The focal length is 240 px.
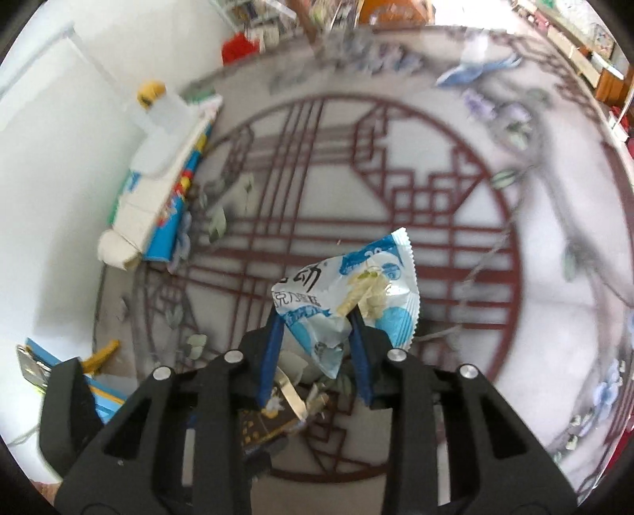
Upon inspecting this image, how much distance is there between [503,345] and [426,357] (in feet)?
0.204

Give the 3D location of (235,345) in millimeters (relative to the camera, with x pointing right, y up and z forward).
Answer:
(-74, -91, 207)

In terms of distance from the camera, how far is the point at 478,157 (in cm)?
17.6

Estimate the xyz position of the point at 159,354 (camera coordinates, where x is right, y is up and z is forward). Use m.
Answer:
(-0.196, -0.134, 0.241)

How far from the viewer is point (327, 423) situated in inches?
6.18

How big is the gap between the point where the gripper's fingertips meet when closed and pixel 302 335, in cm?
2.3

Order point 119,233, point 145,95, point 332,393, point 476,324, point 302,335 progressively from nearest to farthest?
1. point 302,335
2. point 476,324
3. point 332,393
4. point 145,95
5. point 119,233

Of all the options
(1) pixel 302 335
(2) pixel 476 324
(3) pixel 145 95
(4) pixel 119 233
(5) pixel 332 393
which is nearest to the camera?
(1) pixel 302 335

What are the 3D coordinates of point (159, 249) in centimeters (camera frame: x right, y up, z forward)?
(-20.1, -0.1, 27.0)

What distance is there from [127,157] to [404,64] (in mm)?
581

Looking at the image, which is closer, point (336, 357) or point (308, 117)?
point (336, 357)

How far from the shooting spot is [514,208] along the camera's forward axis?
0.498 feet

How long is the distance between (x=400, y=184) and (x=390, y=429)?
0.655ft

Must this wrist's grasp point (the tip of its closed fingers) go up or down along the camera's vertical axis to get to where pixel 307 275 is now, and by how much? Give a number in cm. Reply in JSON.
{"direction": "up", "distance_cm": 2.3}

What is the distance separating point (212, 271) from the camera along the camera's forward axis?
0.243 metres

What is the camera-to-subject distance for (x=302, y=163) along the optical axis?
0.795ft

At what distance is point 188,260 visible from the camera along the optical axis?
264mm

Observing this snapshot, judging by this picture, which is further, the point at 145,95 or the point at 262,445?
the point at 145,95

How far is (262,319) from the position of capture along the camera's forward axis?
205mm

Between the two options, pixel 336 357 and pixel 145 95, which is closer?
pixel 336 357

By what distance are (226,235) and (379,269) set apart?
181 mm

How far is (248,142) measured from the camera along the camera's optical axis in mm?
289

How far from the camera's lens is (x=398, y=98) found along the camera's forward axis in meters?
0.227

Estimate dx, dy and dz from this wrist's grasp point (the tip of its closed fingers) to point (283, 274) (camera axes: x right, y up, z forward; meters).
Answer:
(-0.028, 0.014, 0.082)

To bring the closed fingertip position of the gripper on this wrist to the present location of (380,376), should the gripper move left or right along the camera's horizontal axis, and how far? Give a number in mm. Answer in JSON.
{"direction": "right", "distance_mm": 21}

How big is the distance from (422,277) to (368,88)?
23.2 centimetres

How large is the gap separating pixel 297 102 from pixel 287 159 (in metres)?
0.101
